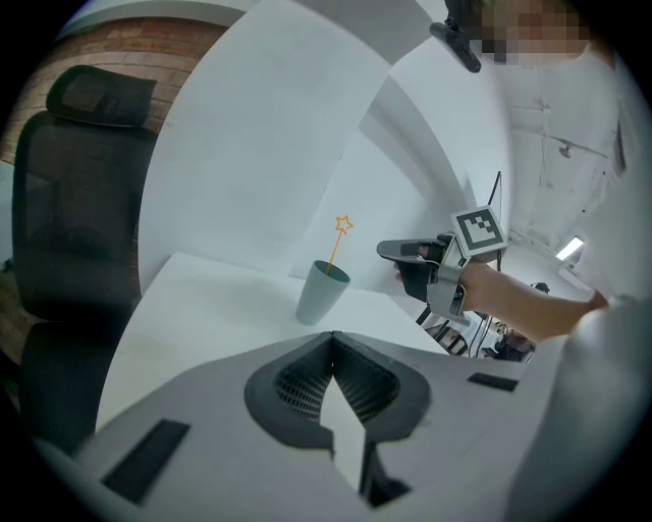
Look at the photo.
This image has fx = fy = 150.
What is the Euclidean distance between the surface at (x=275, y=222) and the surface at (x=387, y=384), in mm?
Around 364 mm.

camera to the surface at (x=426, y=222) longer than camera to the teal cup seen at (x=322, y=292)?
Yes.

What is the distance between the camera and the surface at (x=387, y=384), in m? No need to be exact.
Around 0.06 m.

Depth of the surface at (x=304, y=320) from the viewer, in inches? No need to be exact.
Around 11 in.

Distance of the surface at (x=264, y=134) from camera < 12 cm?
No.

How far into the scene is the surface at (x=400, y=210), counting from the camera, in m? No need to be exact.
Around 0.73 m.

